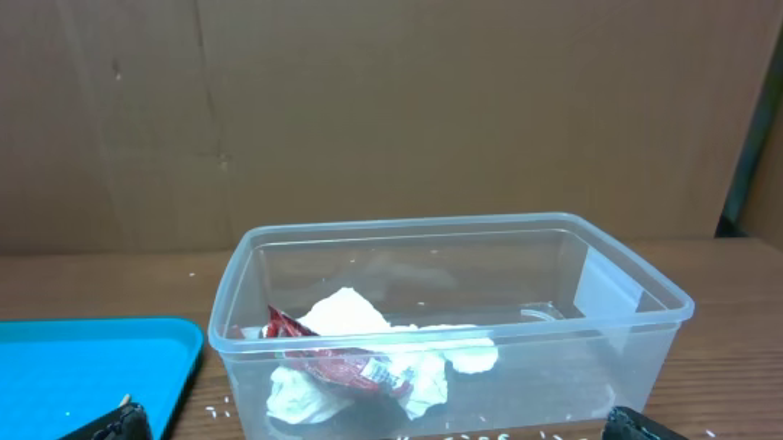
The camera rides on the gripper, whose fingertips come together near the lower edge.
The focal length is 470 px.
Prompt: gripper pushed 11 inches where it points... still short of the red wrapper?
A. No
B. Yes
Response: A

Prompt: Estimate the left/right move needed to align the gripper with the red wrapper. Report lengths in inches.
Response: 0.6 inches left

